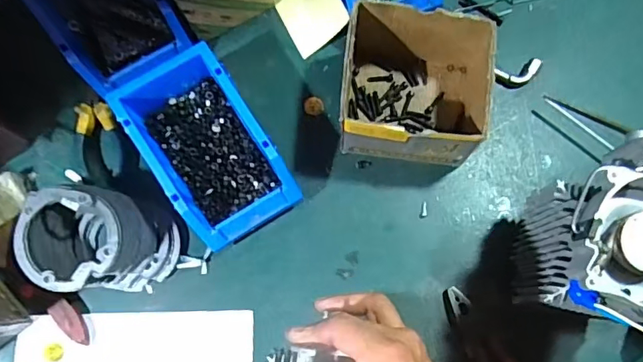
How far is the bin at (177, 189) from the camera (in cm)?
53.1
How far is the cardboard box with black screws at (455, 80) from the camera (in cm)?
55.2
